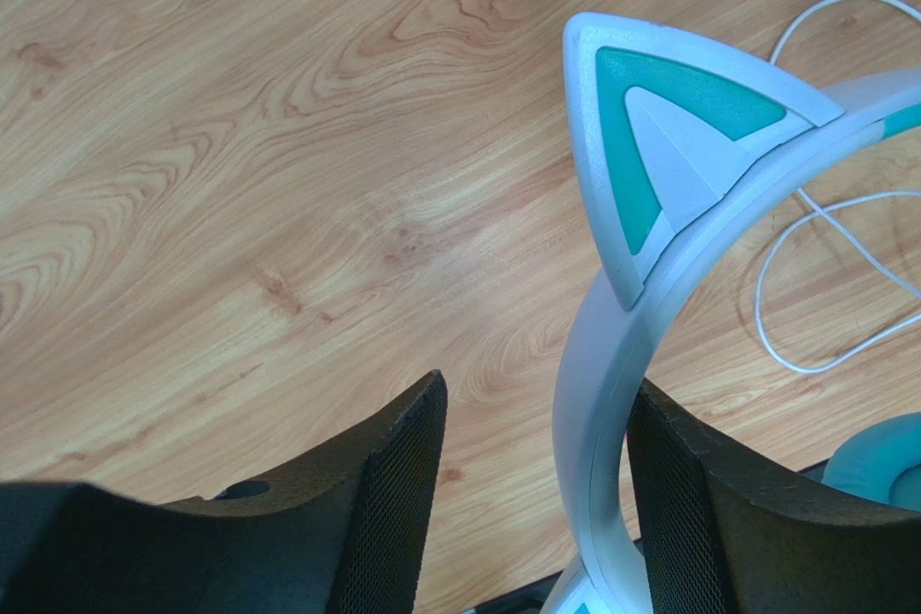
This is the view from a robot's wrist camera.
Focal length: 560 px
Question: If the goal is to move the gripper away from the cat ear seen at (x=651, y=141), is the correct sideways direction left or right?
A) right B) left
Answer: B

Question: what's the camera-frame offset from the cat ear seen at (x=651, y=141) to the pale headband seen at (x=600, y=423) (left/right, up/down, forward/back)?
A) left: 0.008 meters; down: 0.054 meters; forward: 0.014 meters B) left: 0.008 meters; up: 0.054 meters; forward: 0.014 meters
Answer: A

